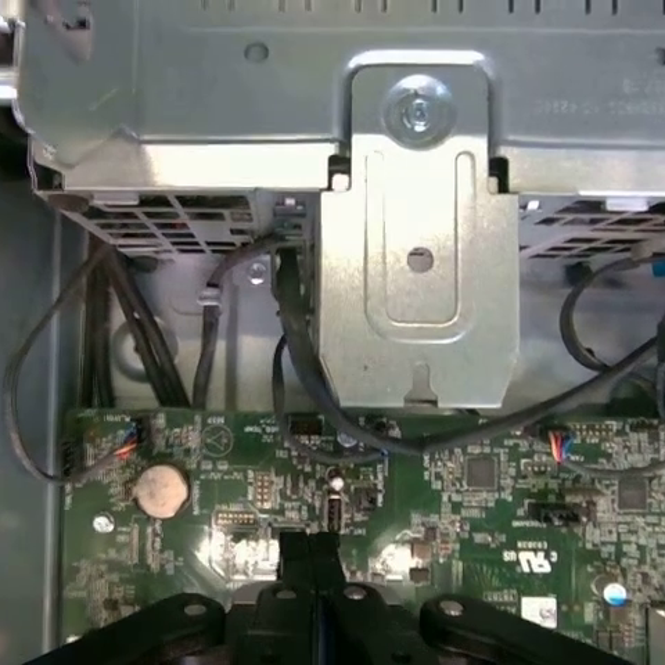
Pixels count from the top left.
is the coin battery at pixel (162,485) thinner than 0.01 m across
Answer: no
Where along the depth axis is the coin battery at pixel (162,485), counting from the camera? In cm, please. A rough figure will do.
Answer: ~21 cm
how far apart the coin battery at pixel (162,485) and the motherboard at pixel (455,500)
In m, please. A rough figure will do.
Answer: ~0.11 m
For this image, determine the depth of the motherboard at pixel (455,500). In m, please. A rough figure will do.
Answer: ~0.21 m
